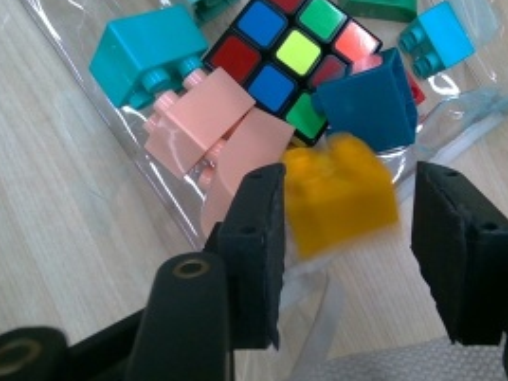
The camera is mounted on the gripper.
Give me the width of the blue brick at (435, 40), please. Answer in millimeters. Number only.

30

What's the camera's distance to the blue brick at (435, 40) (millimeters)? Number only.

215

